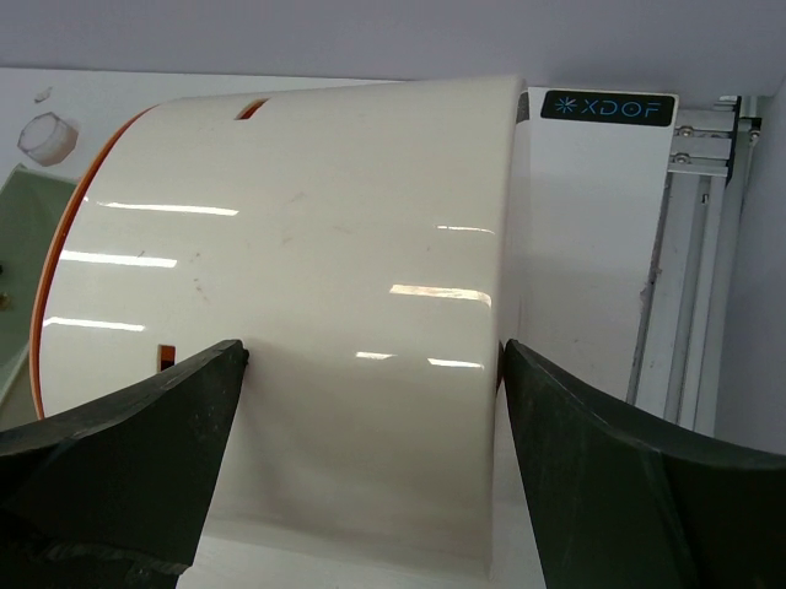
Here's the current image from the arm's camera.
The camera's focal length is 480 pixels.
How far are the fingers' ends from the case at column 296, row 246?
The distance from the fingertips to the case at column 296, row 246 is 4 cm.
